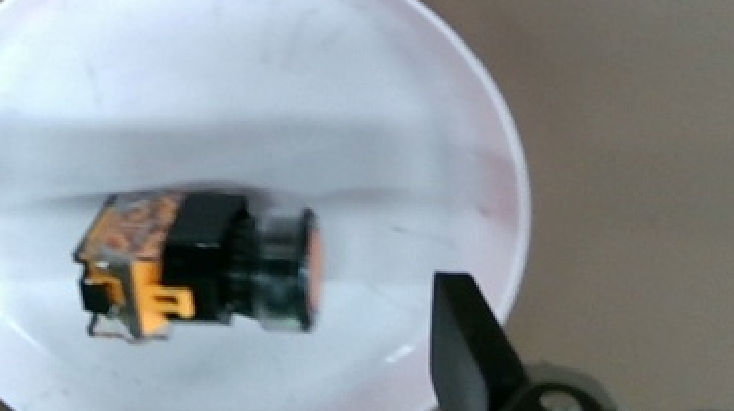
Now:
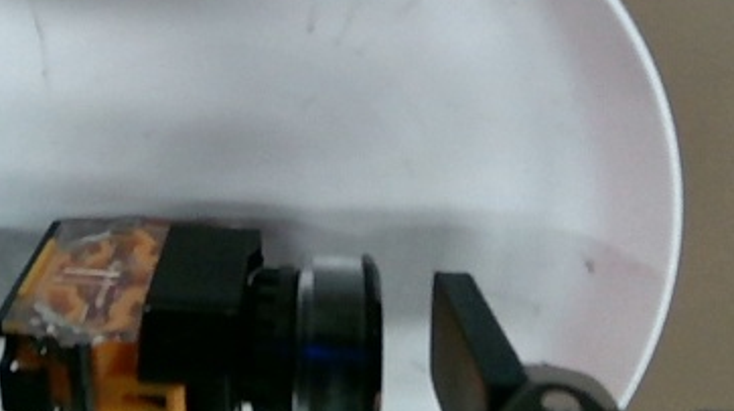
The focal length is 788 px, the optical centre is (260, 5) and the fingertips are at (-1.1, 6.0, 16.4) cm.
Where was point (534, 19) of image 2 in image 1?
[413, 44]
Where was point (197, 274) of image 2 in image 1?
[198, 224]
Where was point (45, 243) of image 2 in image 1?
[106, 209]
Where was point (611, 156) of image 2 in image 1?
[476, 136]
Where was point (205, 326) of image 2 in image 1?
[200, 254]
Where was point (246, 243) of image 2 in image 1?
[232, 204]
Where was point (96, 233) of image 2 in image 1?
[138, 201]
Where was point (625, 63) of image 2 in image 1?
[471, 76]
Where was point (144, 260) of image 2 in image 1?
[168, 216]
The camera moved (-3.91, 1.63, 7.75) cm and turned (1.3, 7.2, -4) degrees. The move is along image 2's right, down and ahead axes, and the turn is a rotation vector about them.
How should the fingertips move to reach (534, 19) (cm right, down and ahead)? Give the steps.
Match in image 1: (413, 44)
Lens distortion: small
Corrected for the turn = (413, 44) rotated by (-1.3, -7.2, 4) degrees = (309, 68)
Shift in x = 309 − 534 = -225 px
Pixels from centre = 309 − 260 = 49 px
Depth = (focal length × move right − pixels from centre × move ahead) ÷ shift = (788 × (-3.91) − 49 × 7.75) ÷ (-225) = (-3081.08 − 379.75) ÷ (-225) = -3460.83 ÷ (-225) = 15.4 cm
Right of the camera = (x − centre x) × depth ÷ focal length = (534 − 260) × 15.4 ÷ 788 = 5.4 cm
Down from the camera = (y − centre y) × depth ÷ focal length = (19 − 5) × 15.4 ÷ 788 = 0.3 cm
From the fingertips = (right, down, depth) − fingertips = (5.4, 0.3, 15.4) − (-1.1, 6.0, 16.4) = (6.5, -5.7, -1.0) cm
Is that point where the fingertips would close? no
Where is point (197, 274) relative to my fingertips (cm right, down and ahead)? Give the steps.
Match in image 1: (198, 224)
Lens distortion: small
Corrected for the turn = (198, 224) rotated by (-1.3, -7.2, 4) degrees = (80, 239)
Shift in x = 80 − 197 = -117 px
Pixels from centre = 80 − 260 = -180 px
Depth = (focal length × move right − pixels from centre × move ahead) ÷ shift = (788 × (-3.91) − (-180) × 7.75) ÷ (-117) = (-3081.08 − (-1395)) ÷ (-117) = -1686.08 ÷ (-117) = 14.4 cm
Right of the camera = (x − centre x) × depth ÷ focal length = (197 − 260) × 14.4 ÷ 788 = -1.2 cm
Down from the camera = (y − centre y) × depth ÷ focal length = (274 − 5) × 14.4 ÷ 788 = 4.9 cm
From the fingertips = (right, down, depth) − fingertips = (-1.2, 4.9, 14.4) − (-1.1, 6.0, 16.4) = (-0.1, -1.1, -2.0) cm
Is that point where the fingertips would close? maybe
